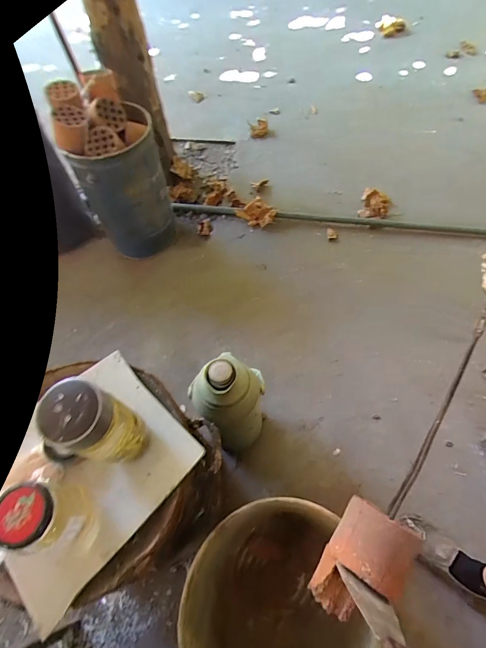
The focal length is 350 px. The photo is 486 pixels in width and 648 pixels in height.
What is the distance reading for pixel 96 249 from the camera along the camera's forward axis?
1.453 m

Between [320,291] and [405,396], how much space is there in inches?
18.56

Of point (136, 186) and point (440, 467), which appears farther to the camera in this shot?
point (136, 186)

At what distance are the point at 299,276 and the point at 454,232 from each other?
65.0cm

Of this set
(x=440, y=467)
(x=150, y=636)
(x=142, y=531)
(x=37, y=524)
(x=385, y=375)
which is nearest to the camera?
(x=37, y=524)

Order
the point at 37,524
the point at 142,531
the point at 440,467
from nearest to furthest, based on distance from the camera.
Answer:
the point at 37,524 < the point at 142,531 < the point at 440,467

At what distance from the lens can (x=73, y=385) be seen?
0.401 m

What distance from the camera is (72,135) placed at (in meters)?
0.980

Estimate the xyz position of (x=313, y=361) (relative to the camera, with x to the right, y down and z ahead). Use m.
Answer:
(0.232, 0.123, 1.130)

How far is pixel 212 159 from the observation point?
1686mm

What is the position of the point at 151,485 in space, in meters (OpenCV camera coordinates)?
(-0.139, 0.245, 0.525)

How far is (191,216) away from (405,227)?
0.885 metres

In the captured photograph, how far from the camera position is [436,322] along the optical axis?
1.172m

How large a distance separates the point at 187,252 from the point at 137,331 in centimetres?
37.1

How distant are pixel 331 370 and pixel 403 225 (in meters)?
0.720

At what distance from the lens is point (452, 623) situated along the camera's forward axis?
806mm

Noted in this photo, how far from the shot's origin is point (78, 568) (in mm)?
482

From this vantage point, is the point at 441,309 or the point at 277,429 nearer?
the point at 277,429

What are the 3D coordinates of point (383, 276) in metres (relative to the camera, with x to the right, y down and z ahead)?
(0.532, -0.181, 1.307)

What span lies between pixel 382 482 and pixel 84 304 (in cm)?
118.0

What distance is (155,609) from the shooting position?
0.851 meters

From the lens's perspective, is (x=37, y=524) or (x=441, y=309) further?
(x=441, y=309)

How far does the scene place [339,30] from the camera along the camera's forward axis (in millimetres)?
2004
